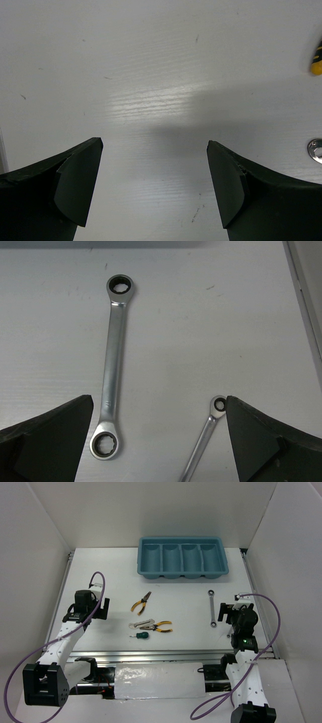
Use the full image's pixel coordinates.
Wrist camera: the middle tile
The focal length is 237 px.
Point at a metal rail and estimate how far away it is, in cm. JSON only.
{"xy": [317, 349], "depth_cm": 34.6}
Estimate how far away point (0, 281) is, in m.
0.31
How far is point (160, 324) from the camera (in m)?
0.30
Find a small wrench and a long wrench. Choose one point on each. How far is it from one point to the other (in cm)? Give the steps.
Small wrench: pixel (198, 460), depth ≈ 25.5 cm
Long wrench: pixel (112, 367), depth ≈ 27.9 cm
Difference across the image ≈ 14.0 cm
Depth difference = 27.9 - 25.5 = 2.4 cm
Distance = √(difference across the image² + depth difference²) = √(14.0² + 2.4²) = 14.2 cm
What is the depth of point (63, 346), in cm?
28.6
